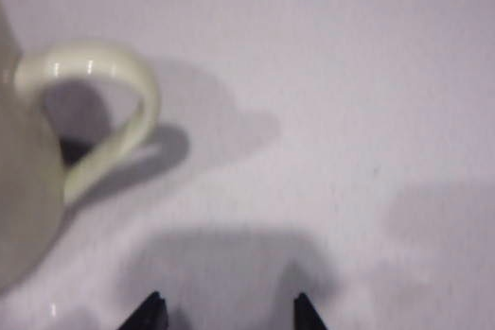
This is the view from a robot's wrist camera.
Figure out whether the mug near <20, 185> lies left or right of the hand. left
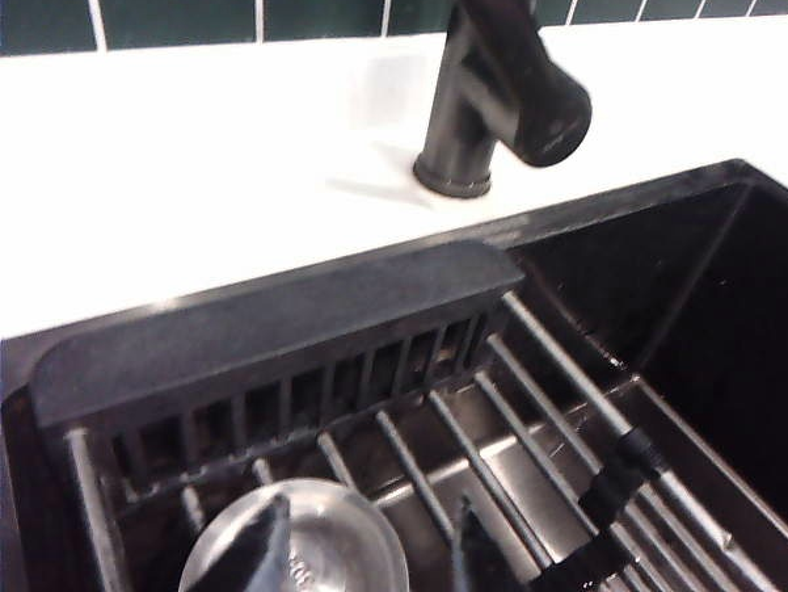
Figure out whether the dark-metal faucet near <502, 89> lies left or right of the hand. right
